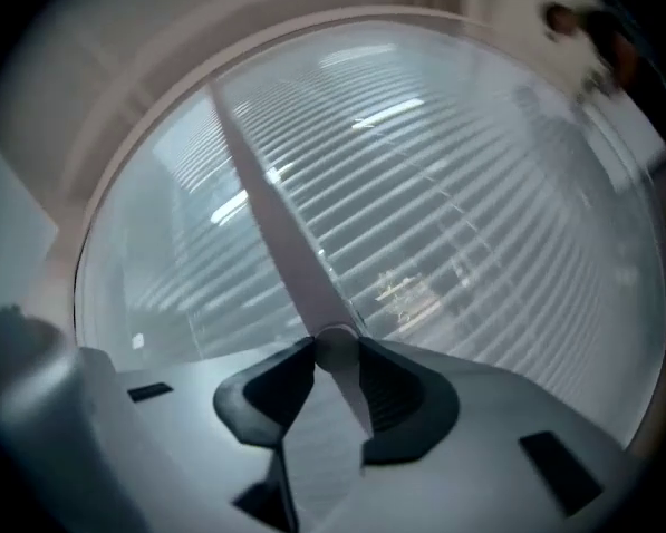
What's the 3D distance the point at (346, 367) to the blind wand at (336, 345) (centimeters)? 1.7 cm
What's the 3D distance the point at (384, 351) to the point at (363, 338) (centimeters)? 2.2 cm
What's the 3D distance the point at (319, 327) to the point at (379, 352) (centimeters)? 4.6 cm
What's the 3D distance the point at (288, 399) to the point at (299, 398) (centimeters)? 1.3 cm
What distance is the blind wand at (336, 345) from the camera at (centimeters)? 10.8 cm
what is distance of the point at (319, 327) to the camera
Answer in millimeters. 113 mm
